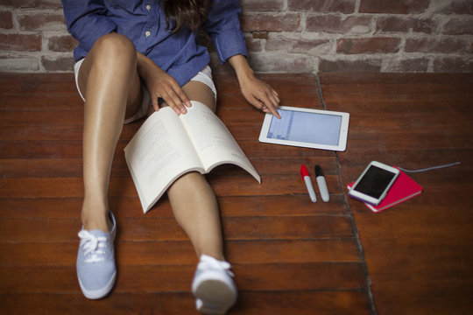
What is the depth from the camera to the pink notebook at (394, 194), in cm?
118.9
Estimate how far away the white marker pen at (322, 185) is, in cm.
119.9
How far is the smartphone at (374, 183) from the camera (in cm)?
118.9
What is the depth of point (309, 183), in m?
1.204
